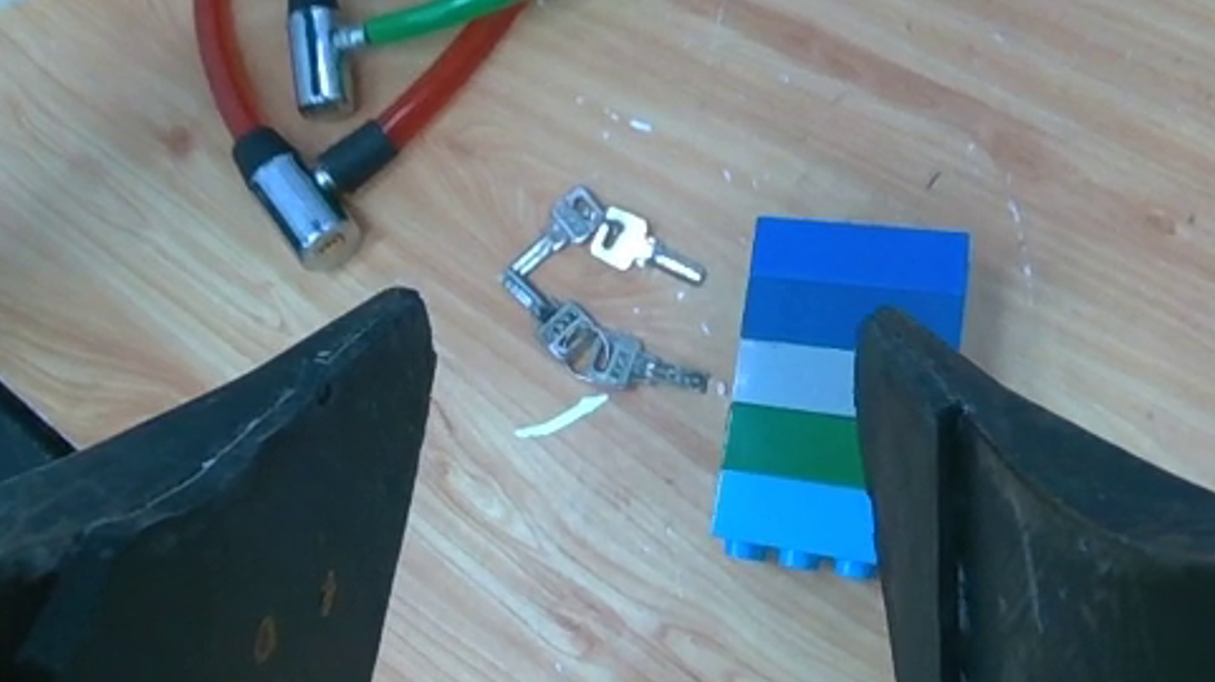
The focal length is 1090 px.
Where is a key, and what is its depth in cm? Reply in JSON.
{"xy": [622, 243], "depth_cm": 37.6}
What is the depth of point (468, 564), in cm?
35.3
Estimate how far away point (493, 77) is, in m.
0.416
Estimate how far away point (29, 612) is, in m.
0.061
